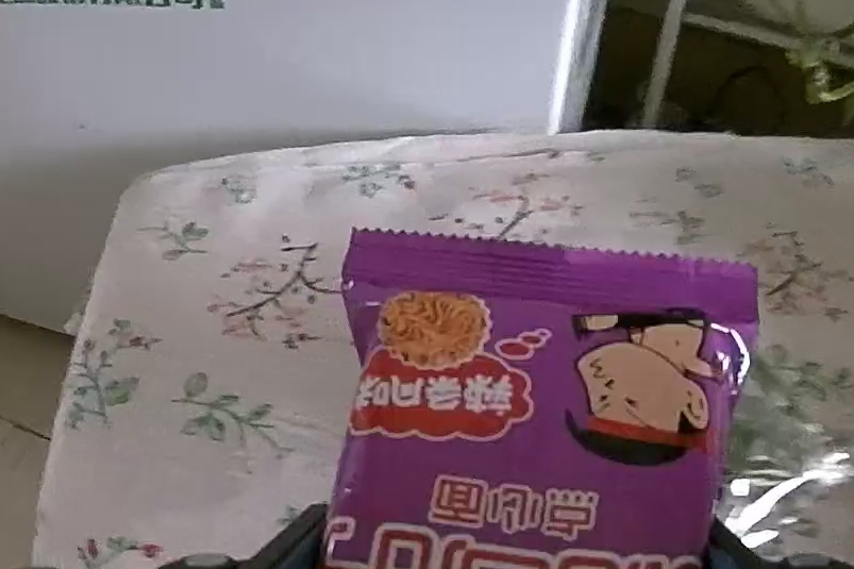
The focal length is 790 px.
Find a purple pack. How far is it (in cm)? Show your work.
Pixel: (537, 462)
Endpoints: (338, 466), (714, 514)
Apparent size = sqrt((714 - 338)**2 + (514 - 466)**2) = 379 px
True size ~ 6.5 cm
Depth = focal length * true size / apparent size = 790 * 6.5 / 379 = 13.5 cm
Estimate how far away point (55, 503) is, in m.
0.206
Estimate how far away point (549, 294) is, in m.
0.156
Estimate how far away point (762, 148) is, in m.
0.369
